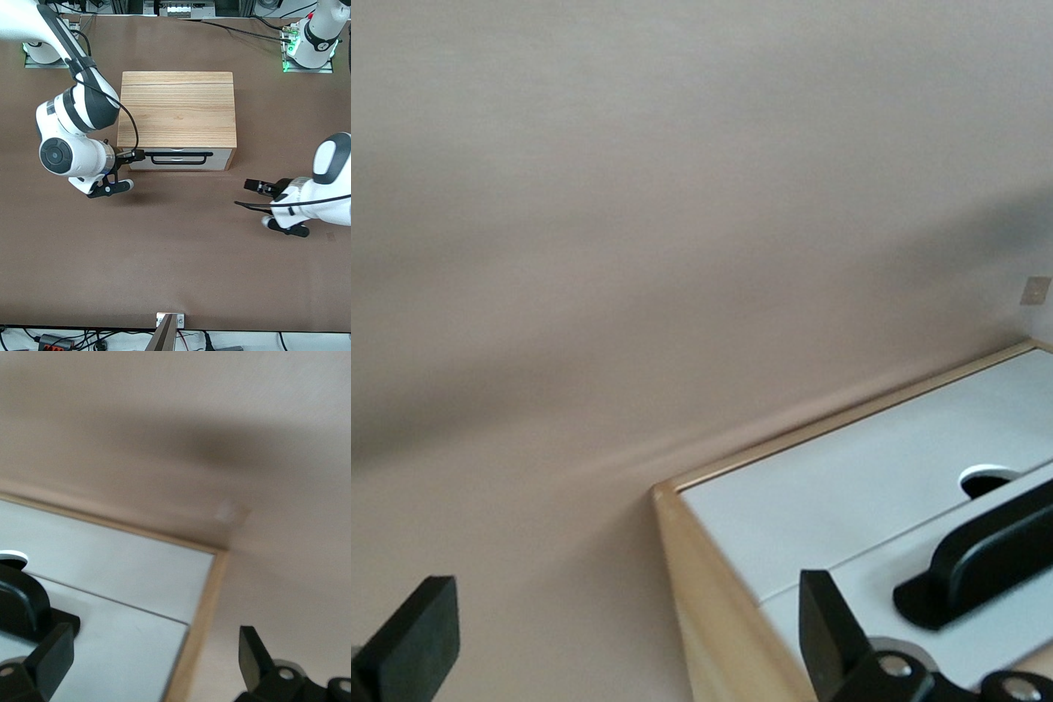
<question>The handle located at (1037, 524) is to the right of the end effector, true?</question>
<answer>yes</answer>
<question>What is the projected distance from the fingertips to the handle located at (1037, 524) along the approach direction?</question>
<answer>The approach-axis offset between the TCP and the handle located at (1037, 524) is 104 mm.</answer>
